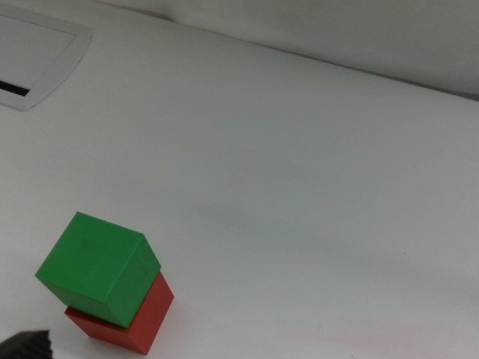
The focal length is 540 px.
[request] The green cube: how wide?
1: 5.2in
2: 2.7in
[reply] 2: 2.7in
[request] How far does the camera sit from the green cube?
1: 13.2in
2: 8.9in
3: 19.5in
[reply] 1: 13.2in
